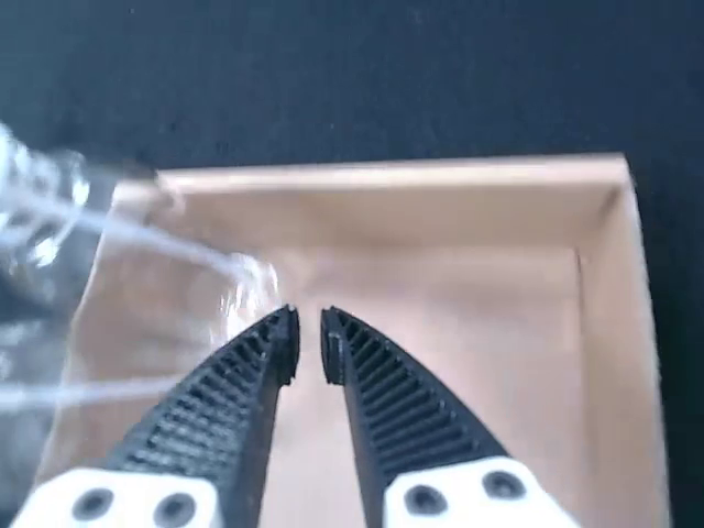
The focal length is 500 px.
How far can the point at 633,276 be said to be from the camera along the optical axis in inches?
4.70

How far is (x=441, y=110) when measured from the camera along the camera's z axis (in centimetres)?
19.6

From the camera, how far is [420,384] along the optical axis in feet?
0.330

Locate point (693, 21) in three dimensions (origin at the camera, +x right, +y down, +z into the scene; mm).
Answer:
(127, -86, 180)

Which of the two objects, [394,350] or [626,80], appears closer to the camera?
[394,350]

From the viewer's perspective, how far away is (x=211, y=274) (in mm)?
196

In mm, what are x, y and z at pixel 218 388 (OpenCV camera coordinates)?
(-25, 26, 100)

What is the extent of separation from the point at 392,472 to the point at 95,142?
0.218 m

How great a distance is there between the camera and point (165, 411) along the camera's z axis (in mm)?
93

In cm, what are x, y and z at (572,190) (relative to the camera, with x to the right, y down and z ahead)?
(5.8, -1.7, 12.9)

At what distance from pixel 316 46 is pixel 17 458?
21.0 cm

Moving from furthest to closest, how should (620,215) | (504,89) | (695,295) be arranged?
(504,89) > (695,295) > (620,215)

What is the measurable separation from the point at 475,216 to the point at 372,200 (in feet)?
0.104

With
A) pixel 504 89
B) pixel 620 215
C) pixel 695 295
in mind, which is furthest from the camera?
pixel 504 89

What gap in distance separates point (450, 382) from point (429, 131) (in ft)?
0.311

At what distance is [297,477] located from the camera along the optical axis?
0.167 metres

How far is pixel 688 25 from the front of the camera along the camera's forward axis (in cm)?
18.0

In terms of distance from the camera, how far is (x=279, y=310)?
0.419 feet

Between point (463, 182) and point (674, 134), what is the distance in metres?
0.092

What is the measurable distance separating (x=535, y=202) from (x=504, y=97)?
71 millimetres

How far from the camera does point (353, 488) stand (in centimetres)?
16.1

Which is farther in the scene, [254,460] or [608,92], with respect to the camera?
[608,92]

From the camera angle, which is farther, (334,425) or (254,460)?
(334,425)
